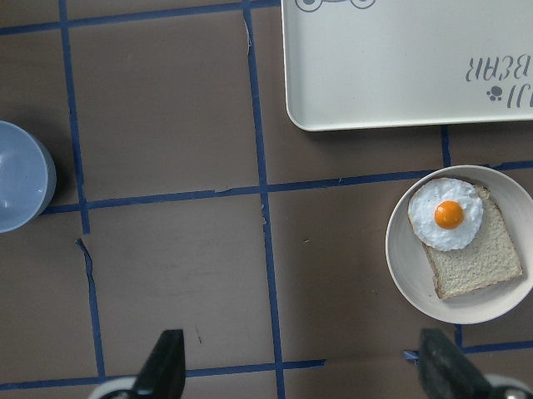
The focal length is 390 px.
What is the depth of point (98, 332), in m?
0.517
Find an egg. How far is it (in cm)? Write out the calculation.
Position in the image: (445, 211)
Endpoints: (408, 214), (482, 214)
Size in the image = 482 - 408 = 74 px
Real size ≈ 9.1 cm
Distance = focal length · real size / size in the image = 390 · 9.1 / 74 = 48.0 cm
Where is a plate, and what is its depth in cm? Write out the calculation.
Position in the image: (485, 303)
Endpoints: (459, 165), (459, 323)
Size in the image = 323 - 165 = 158 px
Real size ≈ 19.8 cm
Distance = focal length · real size / size in the image = 390 · 19.8 / 158 = 48.9 cm
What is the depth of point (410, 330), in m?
0.509
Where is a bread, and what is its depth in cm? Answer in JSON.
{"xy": [487, 262], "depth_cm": 48.4}
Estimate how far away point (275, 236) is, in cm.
50.7
